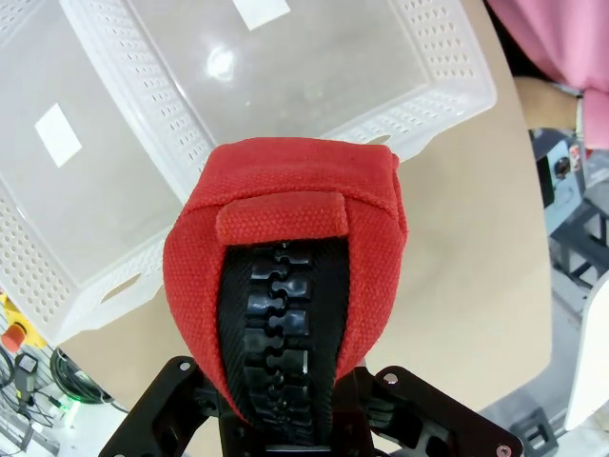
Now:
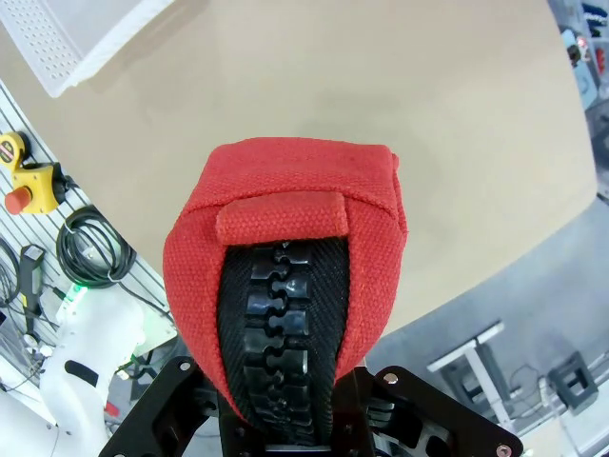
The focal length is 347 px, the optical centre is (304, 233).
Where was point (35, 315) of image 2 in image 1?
[28, 404]
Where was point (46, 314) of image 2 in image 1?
[39, 407]
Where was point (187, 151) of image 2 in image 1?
hidden
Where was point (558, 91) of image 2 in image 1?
[528, 305]
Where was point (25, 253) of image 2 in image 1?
[20, 363]
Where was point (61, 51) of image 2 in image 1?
[43, 274]
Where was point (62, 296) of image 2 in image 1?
[57, 405]
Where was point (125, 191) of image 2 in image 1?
[120, 379]
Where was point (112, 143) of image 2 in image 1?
[106, 346]
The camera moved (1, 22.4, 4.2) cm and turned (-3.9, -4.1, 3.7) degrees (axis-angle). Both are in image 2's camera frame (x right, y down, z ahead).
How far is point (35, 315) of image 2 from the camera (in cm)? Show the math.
In image 1: (28, 404)
Lens distortion: too large to triangulate
Estimated depth ≈ 57.8 cm
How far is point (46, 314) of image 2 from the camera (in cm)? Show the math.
In image 1: (39, 407)
Lens distortion: too large to triangulate
Estimated depth ≈ 58.2 cm
